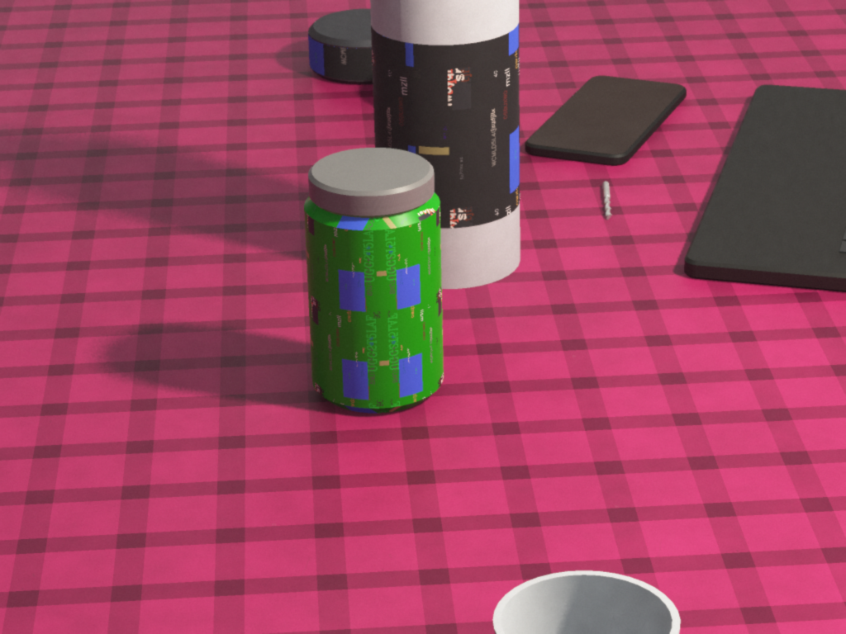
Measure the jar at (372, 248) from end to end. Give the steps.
Real span: about 14.3 cm
Opposite edges: (370, 147), (376, 412)
Apparent span = sqrt((376 - 370)^2 + (412 - 147)^2) = 265 px
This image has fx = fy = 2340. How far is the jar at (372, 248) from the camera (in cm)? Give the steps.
Depth = focal length * real span / apparent span = 2340 * 14.3 / 265 = 126.3 cm
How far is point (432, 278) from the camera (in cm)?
125.1
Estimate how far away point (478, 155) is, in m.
1.38
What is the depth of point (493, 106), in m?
1.38
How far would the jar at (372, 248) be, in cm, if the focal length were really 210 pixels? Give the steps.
Depth = focal length * real span / apparent span = 210 * 14.3 / 265 = 11.3 cm
